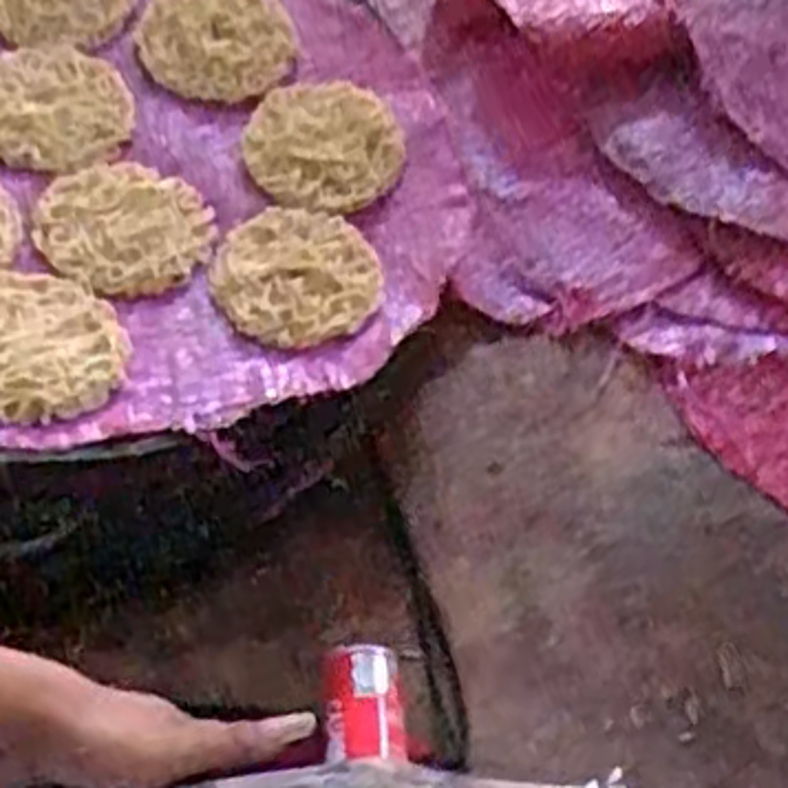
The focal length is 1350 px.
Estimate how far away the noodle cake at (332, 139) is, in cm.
64.7
